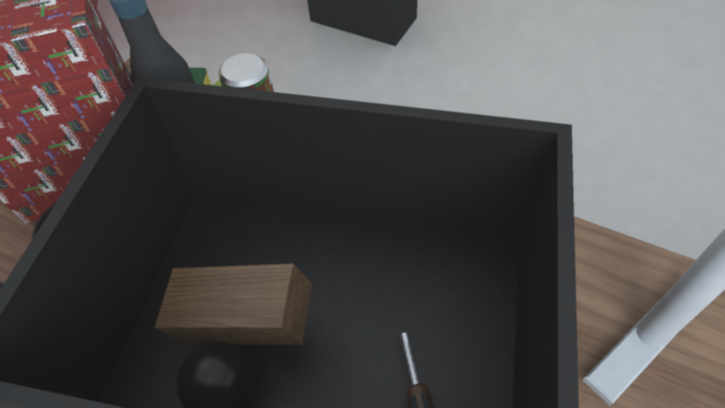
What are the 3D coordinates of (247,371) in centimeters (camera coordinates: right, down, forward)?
(-10.0, 14.4, 46.9)

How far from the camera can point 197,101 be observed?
51.2cm

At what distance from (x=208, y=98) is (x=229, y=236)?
0.169 m

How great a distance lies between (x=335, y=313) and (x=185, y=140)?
0.778 ft

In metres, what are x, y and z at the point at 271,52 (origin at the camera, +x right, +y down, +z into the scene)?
(-0.314, -0.523, 1.870)

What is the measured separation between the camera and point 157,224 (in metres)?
0.568

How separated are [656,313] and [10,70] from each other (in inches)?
24.04

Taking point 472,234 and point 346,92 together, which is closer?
point 472,234

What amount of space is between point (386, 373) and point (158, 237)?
0.276m

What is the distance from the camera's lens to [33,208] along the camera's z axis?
620 millimetres

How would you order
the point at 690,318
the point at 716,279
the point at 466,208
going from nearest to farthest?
1. the point at 716,279
2. the point at 690,318
3. the point at 466,208

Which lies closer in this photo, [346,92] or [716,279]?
[716,279]

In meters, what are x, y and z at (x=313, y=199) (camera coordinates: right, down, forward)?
(-0.055, -0.005, 0.606)

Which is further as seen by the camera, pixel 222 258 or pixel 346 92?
pixel 346 92

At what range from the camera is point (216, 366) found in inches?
17.87

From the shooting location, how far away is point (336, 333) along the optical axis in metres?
0.535

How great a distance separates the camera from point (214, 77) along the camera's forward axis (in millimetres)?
1807

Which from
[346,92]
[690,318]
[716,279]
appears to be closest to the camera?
[716,279]

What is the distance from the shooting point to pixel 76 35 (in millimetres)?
479

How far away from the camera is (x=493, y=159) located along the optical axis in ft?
1.621

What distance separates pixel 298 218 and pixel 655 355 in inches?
15.11

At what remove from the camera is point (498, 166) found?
0.501 m

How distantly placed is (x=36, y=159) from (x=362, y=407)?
0.420 meters
